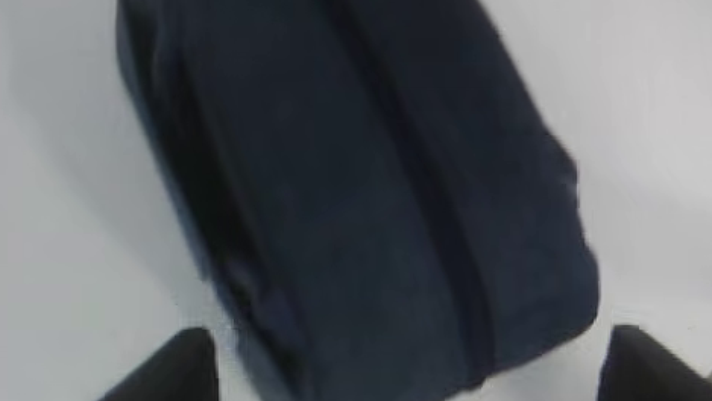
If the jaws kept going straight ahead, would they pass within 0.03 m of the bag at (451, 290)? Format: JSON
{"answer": false}
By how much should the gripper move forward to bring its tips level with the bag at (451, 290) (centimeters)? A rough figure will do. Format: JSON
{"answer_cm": 12}
